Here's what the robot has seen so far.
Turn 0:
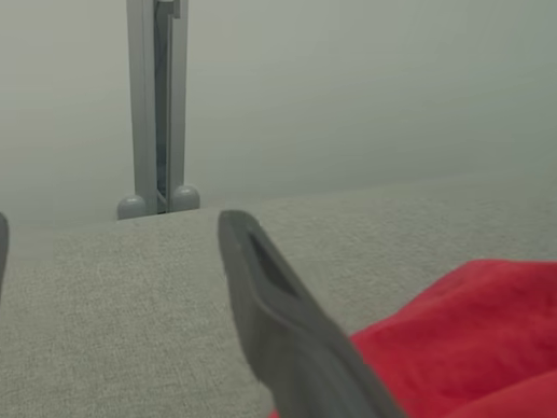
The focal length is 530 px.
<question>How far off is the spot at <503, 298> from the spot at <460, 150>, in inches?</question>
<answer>26.6 inches</answer>
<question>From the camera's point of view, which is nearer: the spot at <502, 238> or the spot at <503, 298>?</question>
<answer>the spot at <503, 298></answer>
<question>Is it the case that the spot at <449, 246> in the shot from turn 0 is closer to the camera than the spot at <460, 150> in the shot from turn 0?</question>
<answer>yes</answer>
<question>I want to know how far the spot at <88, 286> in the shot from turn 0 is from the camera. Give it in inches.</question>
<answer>12.5 inches</answer>
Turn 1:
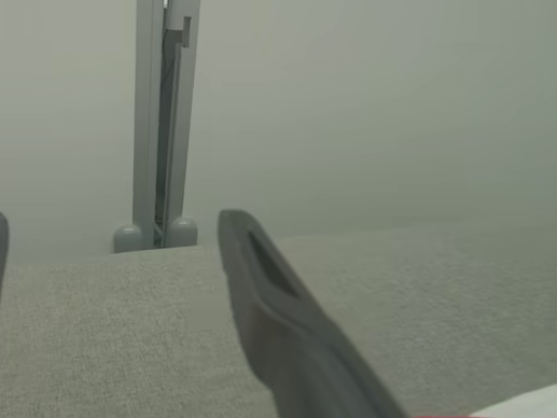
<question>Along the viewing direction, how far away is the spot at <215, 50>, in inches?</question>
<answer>24.8 inches</answer>
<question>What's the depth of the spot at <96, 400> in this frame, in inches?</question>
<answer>9.6 inches</answer>
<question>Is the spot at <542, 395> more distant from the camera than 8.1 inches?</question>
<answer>yes</answer>
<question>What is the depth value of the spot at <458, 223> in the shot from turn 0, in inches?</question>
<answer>17.1 inches</answer>
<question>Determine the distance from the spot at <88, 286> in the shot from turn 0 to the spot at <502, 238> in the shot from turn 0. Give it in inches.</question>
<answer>11.1 inches</answer>
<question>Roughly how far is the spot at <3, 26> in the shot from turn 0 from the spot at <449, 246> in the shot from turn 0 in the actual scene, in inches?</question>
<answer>19.0 inches</answer>
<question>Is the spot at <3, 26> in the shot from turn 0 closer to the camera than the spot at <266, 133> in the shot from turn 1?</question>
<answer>yes</answer>
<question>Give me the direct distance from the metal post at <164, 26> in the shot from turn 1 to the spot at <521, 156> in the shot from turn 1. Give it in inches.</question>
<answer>22.1 inches</answer>
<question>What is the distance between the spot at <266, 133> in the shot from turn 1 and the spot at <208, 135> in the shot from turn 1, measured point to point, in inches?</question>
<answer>3.0 inches</answer>
